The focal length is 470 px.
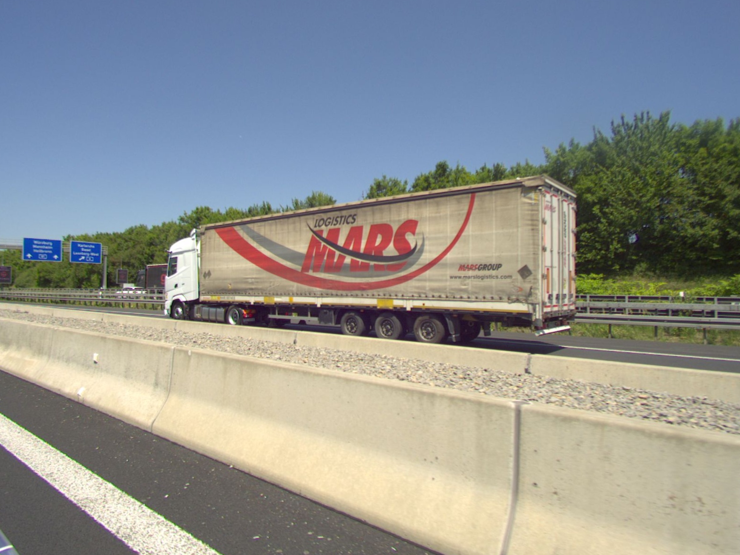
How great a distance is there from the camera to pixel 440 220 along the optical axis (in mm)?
12246

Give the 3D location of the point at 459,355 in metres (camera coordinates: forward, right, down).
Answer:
(11.40, 2.13, 1.80)

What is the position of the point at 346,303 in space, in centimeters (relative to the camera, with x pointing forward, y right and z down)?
(1400, -71, 76)

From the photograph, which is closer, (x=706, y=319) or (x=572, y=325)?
(x=572, y=325)

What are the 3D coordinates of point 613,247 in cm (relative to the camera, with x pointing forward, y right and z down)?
(981, 489, -60)

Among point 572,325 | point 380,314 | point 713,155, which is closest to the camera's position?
point 572,325

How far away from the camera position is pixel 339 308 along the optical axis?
557 inches

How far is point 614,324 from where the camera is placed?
1033 cm

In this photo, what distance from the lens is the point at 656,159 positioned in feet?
114

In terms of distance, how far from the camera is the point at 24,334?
7.44 m

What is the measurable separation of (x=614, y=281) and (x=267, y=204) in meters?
63.7

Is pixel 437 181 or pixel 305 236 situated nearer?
pixel 305 236

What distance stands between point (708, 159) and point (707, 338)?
82.7 feet

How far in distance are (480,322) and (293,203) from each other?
5153 centimetres

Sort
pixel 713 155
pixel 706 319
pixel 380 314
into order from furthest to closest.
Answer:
pixel 713 155 > pixel 706 319 > pixel 380 314

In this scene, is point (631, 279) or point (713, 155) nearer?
point (631, 279)

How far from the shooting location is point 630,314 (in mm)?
9663

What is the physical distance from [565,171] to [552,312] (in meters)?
35.5

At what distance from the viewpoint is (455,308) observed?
11.9m

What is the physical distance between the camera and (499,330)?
11.4 metres

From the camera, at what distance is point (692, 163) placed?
3633 cm

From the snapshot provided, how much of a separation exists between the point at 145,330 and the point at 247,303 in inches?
299

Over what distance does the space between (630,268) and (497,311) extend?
9.63 ft
